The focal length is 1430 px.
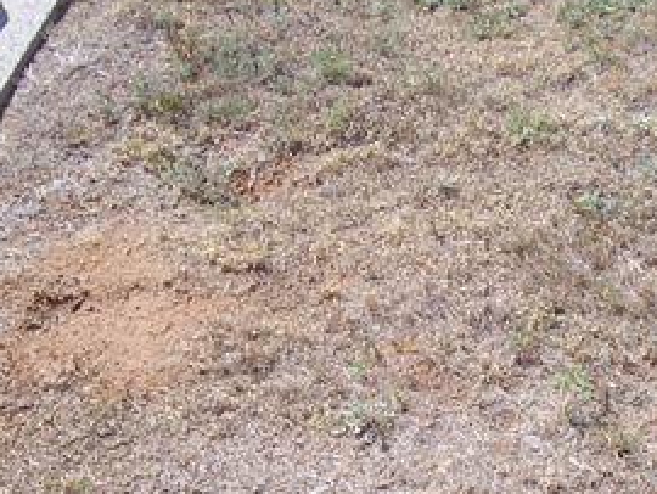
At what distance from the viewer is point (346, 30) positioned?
18.6ft

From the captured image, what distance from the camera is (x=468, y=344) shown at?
401 cm

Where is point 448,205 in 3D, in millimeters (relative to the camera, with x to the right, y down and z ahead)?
(389, -133, 4620)

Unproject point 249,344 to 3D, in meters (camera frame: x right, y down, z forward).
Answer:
(-0.22, 0.28, 4.11)

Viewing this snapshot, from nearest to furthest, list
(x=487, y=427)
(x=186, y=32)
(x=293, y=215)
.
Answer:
(x=487, y=427) → (x=293, y=215) → (x=186, y=32)

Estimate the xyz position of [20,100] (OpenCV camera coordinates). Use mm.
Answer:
(-1159, -548, 5533)

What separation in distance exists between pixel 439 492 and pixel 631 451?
51 centimetres

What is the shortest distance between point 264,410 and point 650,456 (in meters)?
1.04

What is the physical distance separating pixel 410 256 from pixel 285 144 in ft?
2.72

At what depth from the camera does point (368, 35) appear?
18.4 ft

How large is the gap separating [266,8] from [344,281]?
189cm

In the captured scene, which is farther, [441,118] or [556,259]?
[441,118]

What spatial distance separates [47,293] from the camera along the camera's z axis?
4.44 metres

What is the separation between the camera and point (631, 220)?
4.43 metres

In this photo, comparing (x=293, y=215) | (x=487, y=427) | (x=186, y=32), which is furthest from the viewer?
(x=186, y=32)

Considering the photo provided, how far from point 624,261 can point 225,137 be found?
1575 mm

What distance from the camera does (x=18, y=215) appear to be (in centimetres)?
486

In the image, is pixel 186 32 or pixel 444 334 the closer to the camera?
pixel 444 334

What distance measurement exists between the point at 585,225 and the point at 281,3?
1984 mm

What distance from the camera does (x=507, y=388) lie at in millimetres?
3838

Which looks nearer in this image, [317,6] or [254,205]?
[254,205]

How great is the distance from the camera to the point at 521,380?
385cm

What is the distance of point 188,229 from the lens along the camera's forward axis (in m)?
4.66
